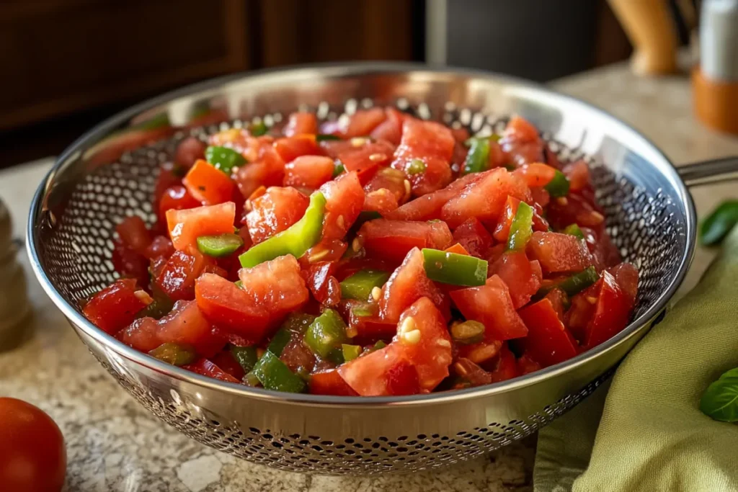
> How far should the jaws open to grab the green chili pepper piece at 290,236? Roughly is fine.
0.01 meters.
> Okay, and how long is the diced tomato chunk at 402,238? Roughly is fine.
0.03 meters.
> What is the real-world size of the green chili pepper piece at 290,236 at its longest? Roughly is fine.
0.04 meters.
